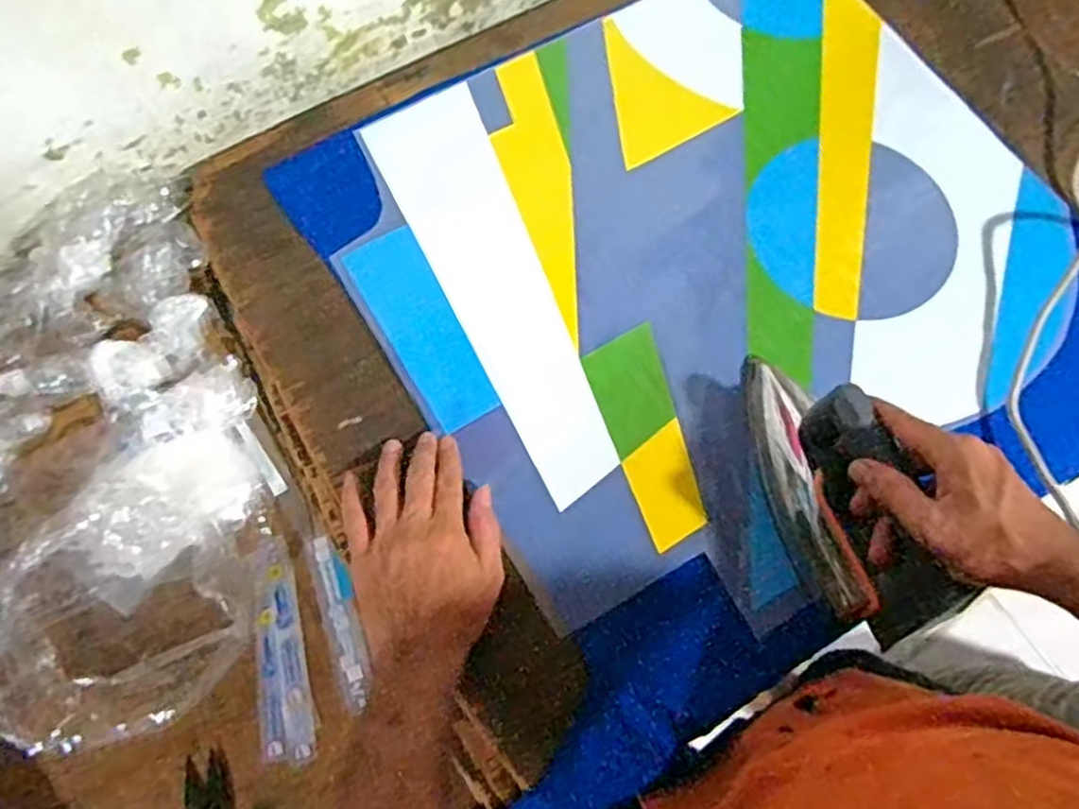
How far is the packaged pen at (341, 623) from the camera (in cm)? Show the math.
Edges: (321, 535), (361, 709)
Actual size across the line of sight ≈ 13.6 cm
Size in the image = √((361 - 321)² + (709 - 535)²) = 179 px
Focal length ≈ 740 px
Distance = focal length × actual size / size in the image = 740 × 13.6 / 179 = 56.2 cm
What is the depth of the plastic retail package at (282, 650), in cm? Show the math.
Edges: (272, 538), (295, 763)
Actual size across the line of sight ≈ 16.9 cm
Size in the image = √((295 - 272)² + (763 - 538)²) = 226 px
Distance = focal length × actual size / size in the image = 740 × 16.9 / 226 = 55.3 cm
